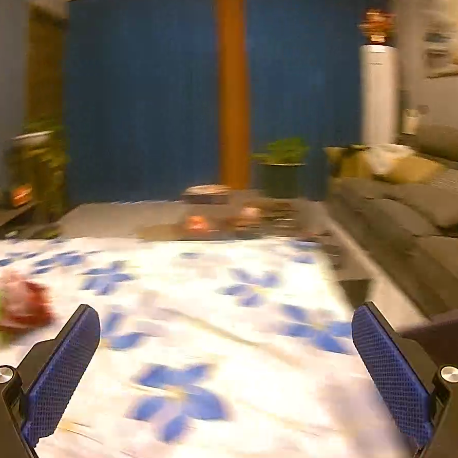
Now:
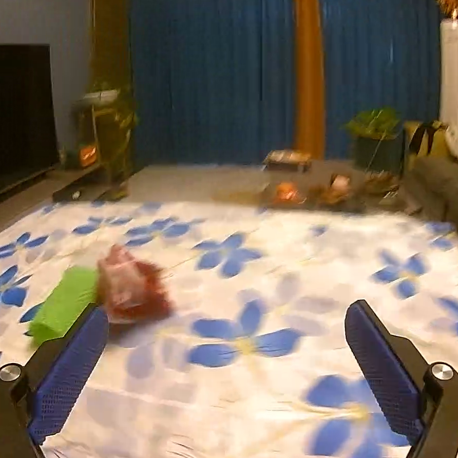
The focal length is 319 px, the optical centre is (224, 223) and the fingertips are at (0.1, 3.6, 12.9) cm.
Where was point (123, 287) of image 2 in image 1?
[13, 300]
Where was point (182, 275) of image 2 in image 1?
[69, 295]
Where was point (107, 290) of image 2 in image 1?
[4, 302]
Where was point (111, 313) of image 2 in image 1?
[7, 320]
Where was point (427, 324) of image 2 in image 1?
[259, 326]
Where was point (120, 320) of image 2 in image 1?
[14, 324]
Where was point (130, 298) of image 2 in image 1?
[18, 308]
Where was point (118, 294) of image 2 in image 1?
[8, 305]
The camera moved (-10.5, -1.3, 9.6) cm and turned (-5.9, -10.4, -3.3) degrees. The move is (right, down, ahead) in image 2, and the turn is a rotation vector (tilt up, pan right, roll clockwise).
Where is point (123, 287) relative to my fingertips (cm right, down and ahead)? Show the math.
Match in image 1: (13, 300)
Lens distortion: too large to triangulate
Estimated depth ≈ 26.9 cm
Right of the camera ≈ -8.9 cm
Down from the camera ≈ 5.7 cm
Offset = (right, down, depth) - fingertips = (-8.9, 5.7, 26.9) - (0.1, 3.6, 12.9) = (-9.0, 2.1, 14.0) cm
Between the fingers? no
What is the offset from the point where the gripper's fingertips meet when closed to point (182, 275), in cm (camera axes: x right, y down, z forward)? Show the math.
Match in image 1: (69, 295)
Lens distortion: too large to triangulate
Estimated depth ≈ 37.4 cm
Right of the camera = (x - centre x) * depth / focal length = (182 - 224) * 37.4 / 319 = -4.9 cm
Down from the camera = (y - centre y) * depth / focal length = (275 - 223) * 37.4 / 319 = 6.1 cm
Offset = (right, down, depth) - fingertips = (-4.9, 6.1, 37.4) - (0.1, 3.6, 12.9) = (-5.0, 2.5, 24.5) cm
Between the fingers? no
